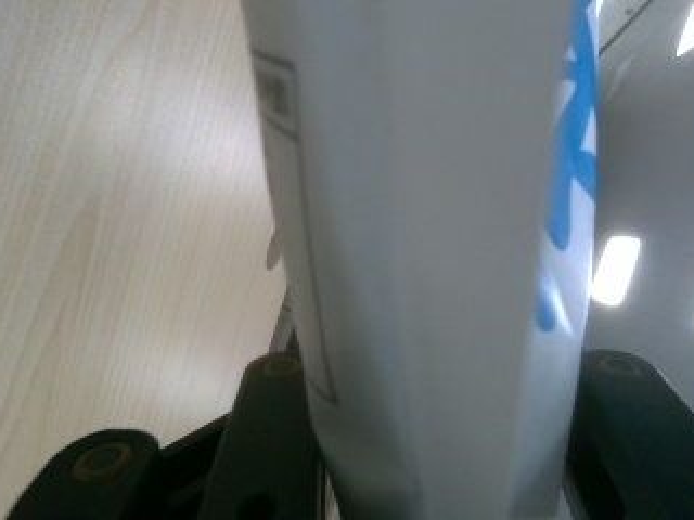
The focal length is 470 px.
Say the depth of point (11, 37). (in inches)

5.4 inches

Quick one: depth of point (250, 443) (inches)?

2.5 inches

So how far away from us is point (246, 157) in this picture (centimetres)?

32.2 centimetres

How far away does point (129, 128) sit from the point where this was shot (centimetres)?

19.8 centimetres

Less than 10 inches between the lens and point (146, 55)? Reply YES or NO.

YES

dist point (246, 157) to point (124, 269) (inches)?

5.0 inches

